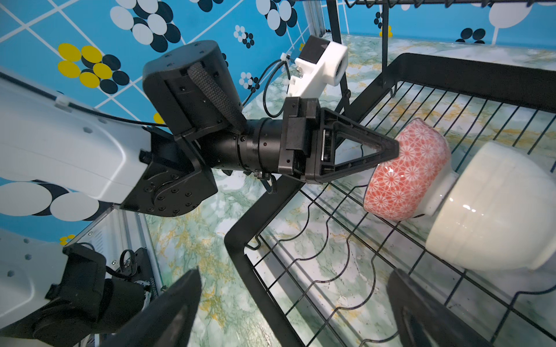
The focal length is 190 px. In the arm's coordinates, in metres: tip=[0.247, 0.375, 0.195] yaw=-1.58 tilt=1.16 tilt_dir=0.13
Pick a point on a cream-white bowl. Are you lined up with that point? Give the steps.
Cream-white bowl: pixel (493, 210)
Spot straight below the gripper: (336, 313)
Gap right in the image ~ 0.136 m
Gap up in the image ~ 0.048 m
Image right, in the arm's axes = (cos(yaw), sin(yaw)) = (cos(-1.58), sin(-1.58)) = (-0.009, -1.000)
Image up, in the arm's axes = (-sin(yaw), cos(yaw)) = (1.000, -0.009)
Move = gap right * image right + gap up * image up = 0.136 * (-0.009, -1.000) + 0.048 * (1.000, -0.009) = (0.047, -0.136) m
Target = tip + move = (0.247, 0.375) + (0.047, -0.136) = (0.294, 0.239) m
Length of the move = sqrt(0.047**2 + (-0.136)**2) = 0.144 m
Lined up (within 0.02 m)? 0.144 >= 0.02, so no
